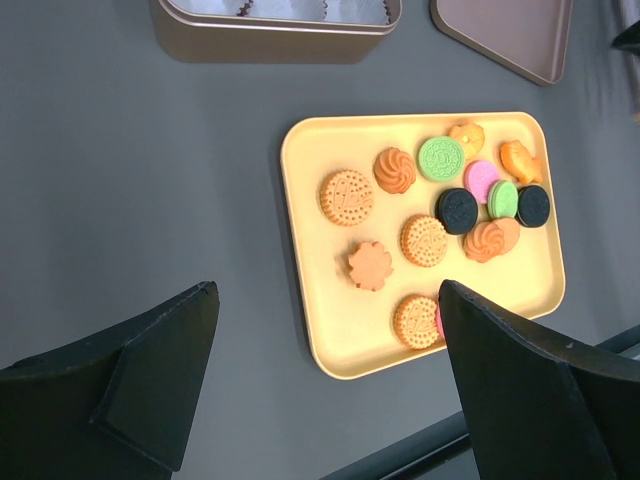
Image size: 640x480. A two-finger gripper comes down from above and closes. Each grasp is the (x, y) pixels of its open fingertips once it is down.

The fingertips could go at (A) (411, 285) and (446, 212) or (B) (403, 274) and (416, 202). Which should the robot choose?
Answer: B

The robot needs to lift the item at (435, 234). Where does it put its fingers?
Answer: [[418, 203], [422, 277]]

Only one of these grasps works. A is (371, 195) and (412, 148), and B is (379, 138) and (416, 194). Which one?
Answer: B

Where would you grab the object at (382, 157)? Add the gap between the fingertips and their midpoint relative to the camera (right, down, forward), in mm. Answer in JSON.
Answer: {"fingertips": [[377, 142], [413, 197]], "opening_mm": 62, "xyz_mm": [66, -65, 363]}

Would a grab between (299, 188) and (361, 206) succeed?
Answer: No

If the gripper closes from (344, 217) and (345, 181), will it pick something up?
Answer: No

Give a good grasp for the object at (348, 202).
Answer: [[319, 226], [368, 173]]

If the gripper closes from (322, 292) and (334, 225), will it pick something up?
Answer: No

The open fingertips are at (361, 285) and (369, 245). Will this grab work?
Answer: No

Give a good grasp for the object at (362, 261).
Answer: [[364, 302], [366, 230]]

